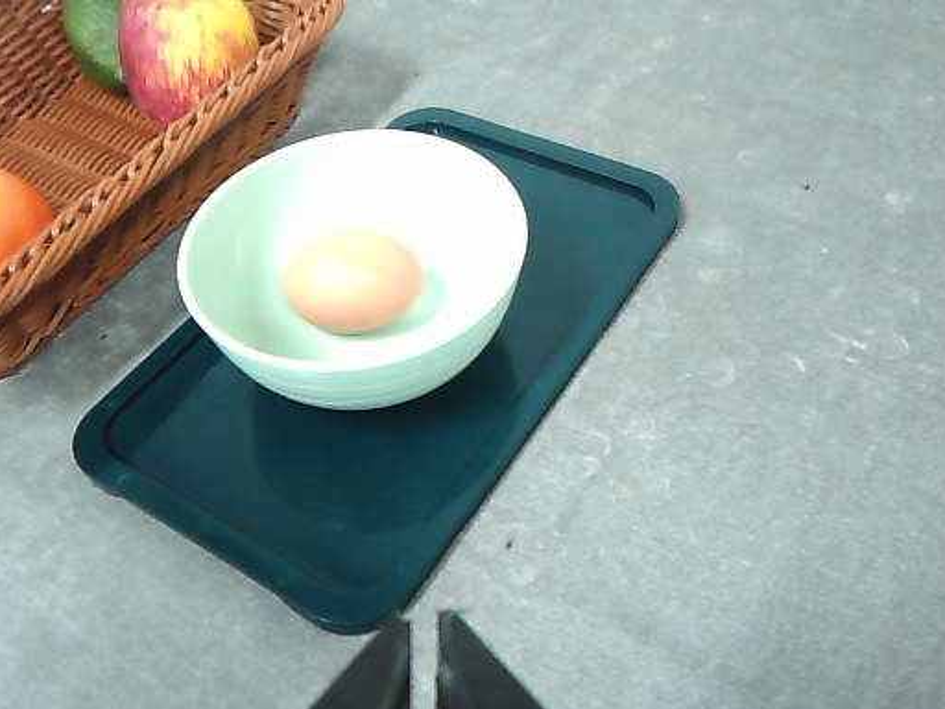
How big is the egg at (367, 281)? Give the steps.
Real span ≈ 5.8 cm
Edge pixels: (283, 281), (421, 281)
Span in the image = 421 − 283 = 138 px
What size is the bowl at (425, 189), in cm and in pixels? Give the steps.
Real span ≈ 12.9 cm
Edge pixels: (178, 269), (519, 269)
Span in the image = 519 − 178 = 341 px
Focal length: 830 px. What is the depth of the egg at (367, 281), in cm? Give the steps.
Depth = focal length × real span / span in the image = 830 × 5.8 / 138 = 34.9 cm
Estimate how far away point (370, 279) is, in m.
0.338
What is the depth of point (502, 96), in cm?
46.9
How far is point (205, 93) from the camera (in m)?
0.407
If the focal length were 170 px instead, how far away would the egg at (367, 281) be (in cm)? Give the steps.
Depth = focal length × real span / span in the image = 170 × 5.8 / 138 = 7.1 cm
